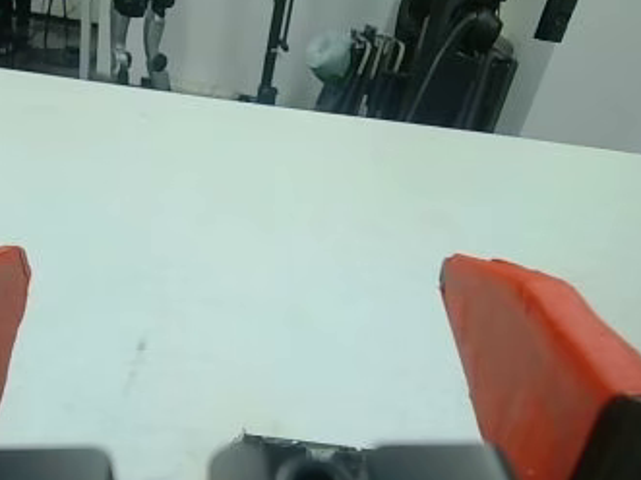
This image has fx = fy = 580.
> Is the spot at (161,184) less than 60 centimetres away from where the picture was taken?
Yes.
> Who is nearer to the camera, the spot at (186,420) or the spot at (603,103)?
spot at (186,420)
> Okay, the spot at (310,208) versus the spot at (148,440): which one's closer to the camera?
spot at (148,440)
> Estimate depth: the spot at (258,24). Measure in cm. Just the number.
241.9
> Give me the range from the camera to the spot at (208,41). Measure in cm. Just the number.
243.5
